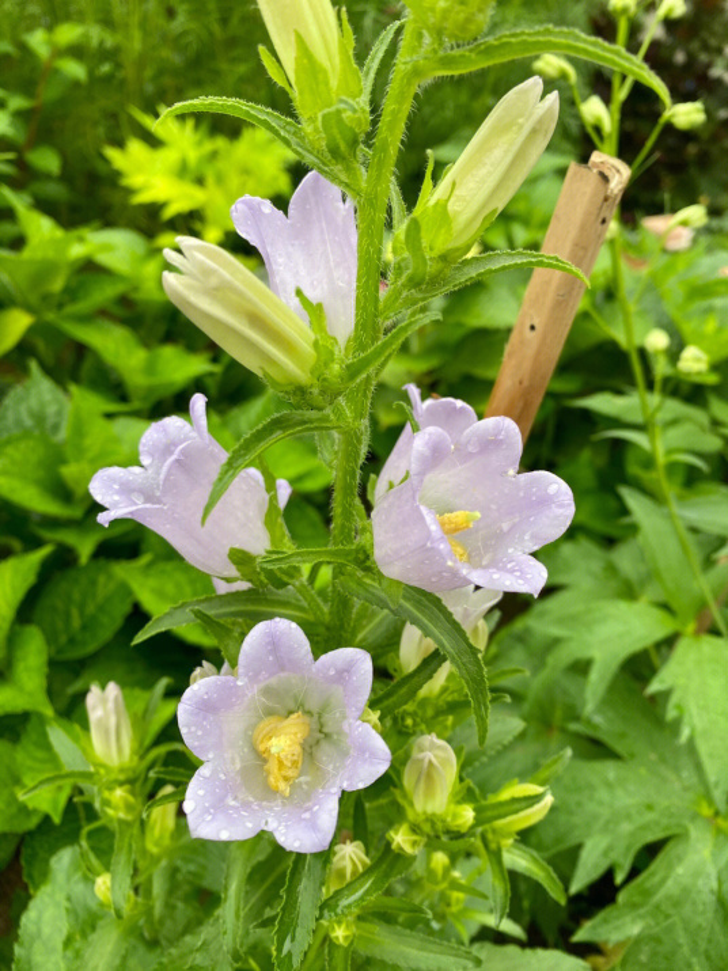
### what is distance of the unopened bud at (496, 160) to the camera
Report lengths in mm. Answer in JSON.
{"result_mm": 312}

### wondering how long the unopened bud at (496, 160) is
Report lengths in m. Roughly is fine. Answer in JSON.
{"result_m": 0.05}

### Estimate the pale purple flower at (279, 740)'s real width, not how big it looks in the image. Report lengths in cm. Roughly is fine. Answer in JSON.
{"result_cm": 5}

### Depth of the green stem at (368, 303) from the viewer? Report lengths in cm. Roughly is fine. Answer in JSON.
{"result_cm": 32}

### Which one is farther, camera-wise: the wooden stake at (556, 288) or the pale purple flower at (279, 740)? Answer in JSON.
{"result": "wooden stake"}

